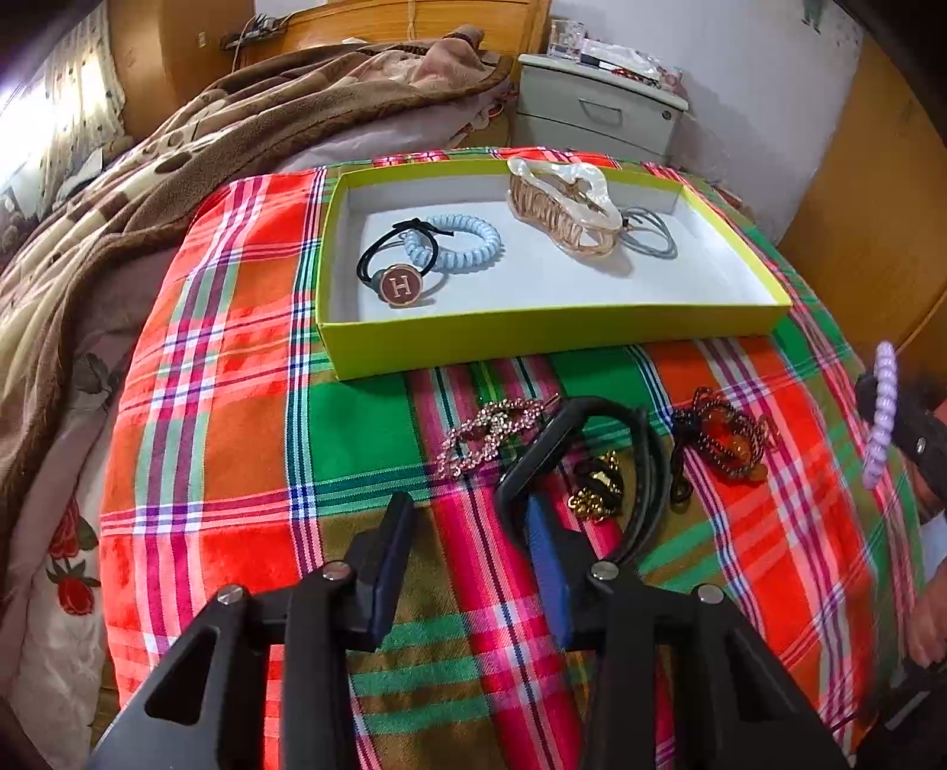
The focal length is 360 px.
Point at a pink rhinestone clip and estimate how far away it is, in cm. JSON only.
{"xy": [504, 418], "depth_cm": 14.4}
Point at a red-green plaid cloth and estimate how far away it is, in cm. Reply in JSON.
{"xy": [248, 469], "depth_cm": 12.5}
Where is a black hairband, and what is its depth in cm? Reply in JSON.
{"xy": [396, 284], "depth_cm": 16.3}
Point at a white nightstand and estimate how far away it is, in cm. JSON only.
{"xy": [570, 105], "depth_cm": 60.4}
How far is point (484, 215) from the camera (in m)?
0.217
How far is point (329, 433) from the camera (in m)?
0.136
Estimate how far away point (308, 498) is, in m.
0.122
